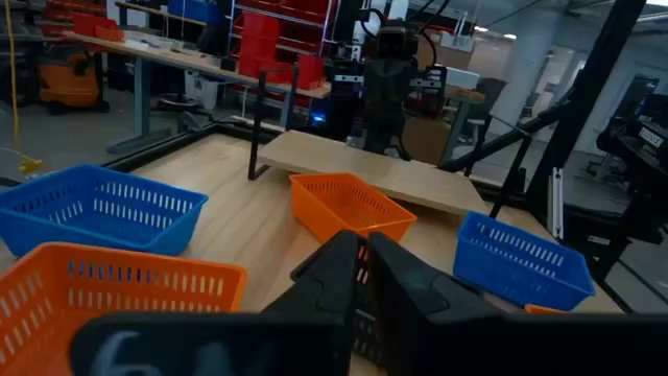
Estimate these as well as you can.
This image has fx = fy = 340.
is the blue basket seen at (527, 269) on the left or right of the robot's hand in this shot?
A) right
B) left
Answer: A) right
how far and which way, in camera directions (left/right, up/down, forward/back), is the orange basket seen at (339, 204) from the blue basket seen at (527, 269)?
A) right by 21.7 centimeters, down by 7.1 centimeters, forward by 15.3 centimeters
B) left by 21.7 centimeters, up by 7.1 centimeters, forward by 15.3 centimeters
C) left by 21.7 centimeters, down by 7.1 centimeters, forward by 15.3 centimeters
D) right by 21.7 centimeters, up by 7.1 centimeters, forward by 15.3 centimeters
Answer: B) left by 21.7 centimeters, up by 7.1 centimeters, forward by 15.3 centimeters
